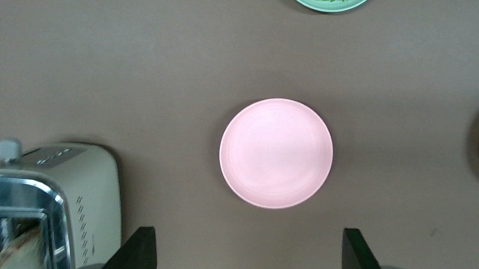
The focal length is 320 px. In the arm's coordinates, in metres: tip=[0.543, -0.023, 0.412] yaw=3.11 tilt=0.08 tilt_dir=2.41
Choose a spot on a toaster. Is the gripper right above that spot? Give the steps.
Toaster: pixel (60, 196)
Where the gripper would land: (249, 129)
Offset right in the picture ≈ -0.239 m
Offset up in the picture ≈ -0.056 m
Picture right, in the arm's axes = (cos(yaw), sin(yaw)) = (cos(3.11), sin(3.11)) = (-1.000, 0.032)
Picture up, in the arm's axes = (-sin(yaw), cos(yaw)) = (-0.032, -1.000)
Move = offset right × picture right + offset up × picture up = -0.239 × (-1.000, 0.032) + (-0.056) × (-0.032, -1.000) = (0.241, 0.048) m
Target = tip + move = (0.543, -0.023) + (0.241, 0.048) = (0.784, 0.025) m
Distance to move = √(0.241² + 0.048²) = 0.246 m
Lined up (within 0.02 m)? 0.246 ≥ 0.02, so no
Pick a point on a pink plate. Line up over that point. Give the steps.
Pink plate: pixel (276, 146)
Where the gripper would land: (249, 129)
Offset right in the picture ≈ 0.048 m
Offset up in the picture ≈ -0.032 m
Picture right, in the arm's axes = (cos(yaw), sin(yaw)) = (cos(3.11), sin(3.11)) = (-1.000, 0.032)
Picture up, in the arm's axes = (-sin(yaw), cos(yaw)) = (-0.032, -1.000)
Move = offset right × picture right + offset up × picture up = 0.048 × (-1.000, 0.032) + (-0.032) × (-0.032, -1.000) = (-0.047, 0.034) m
Target = tip + move = (0.543, -0.023) + (-0.047, 0.034) = (0.496, 0.011) m
Distance to move = √((-0.047)² + 0.034²) = 0.058 m
Lined up before moving (within 0.02 m)? 0.058 ≥ 0.02, so no
